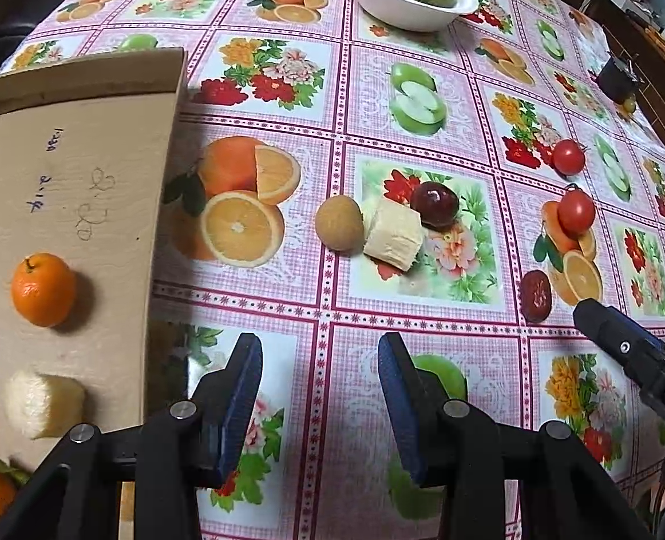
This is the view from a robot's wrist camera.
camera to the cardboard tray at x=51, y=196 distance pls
roughly 6.4 inches
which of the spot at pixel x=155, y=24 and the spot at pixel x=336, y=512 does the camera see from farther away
the spot at pixel x=155, y=24
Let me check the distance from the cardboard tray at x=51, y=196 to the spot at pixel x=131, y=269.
roughly 3.2 inches
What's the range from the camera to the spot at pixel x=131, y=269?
roughly 6.4 inches
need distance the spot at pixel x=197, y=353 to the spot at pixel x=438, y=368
roughly 4.8 inches
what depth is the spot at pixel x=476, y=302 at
roughly 7.7 inches
